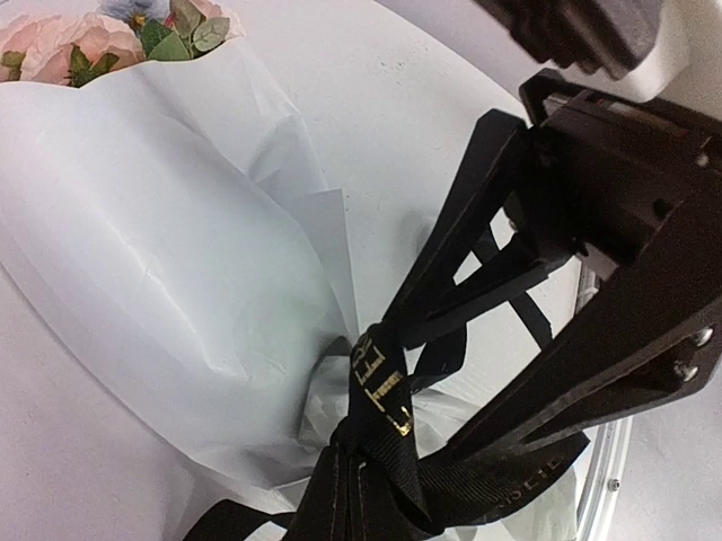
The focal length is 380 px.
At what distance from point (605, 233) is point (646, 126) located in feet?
0.138

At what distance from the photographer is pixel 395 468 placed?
0.077 meters

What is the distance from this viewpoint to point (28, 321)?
0.523 ft

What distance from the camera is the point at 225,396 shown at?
0.097 metres

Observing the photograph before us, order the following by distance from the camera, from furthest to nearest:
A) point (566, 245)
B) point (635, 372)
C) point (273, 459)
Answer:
point (566, 245)
point (273, 459)
point (635, 372)

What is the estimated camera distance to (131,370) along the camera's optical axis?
0.304 ft

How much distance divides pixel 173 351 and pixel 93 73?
170mm

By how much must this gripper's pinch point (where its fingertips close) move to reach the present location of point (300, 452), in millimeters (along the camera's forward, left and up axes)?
(15, 16, -6)

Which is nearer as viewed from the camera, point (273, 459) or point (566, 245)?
point (273, 459)

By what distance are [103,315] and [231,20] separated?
0.210 m

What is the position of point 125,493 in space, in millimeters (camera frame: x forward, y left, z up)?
(144, 112, -114)

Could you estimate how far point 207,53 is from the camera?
199 millimetres

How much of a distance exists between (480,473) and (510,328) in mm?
209

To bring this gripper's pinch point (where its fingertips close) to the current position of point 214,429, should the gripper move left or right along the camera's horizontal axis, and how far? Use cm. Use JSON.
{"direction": "left", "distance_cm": 4.0}

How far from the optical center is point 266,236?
4.35 inches

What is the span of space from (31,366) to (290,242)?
6.65 inches

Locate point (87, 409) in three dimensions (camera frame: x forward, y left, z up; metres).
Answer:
(0.155, 0.135, -0.075)

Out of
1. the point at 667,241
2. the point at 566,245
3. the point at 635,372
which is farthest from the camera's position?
the point at 566,245

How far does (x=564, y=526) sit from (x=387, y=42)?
494 millimetres

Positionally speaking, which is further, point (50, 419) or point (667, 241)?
point (50, 419)

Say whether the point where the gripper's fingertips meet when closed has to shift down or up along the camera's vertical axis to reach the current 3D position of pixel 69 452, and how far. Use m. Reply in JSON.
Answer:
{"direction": "down", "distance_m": 0.044}

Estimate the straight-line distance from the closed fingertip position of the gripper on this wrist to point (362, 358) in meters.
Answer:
0.028

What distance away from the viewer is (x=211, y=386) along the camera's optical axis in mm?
96

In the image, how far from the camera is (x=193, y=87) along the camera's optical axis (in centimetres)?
18.9

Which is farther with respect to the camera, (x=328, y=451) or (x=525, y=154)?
(x=525, y=154)

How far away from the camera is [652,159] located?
0.214 ft

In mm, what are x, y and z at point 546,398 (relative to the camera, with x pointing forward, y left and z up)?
(69, -40, -28)
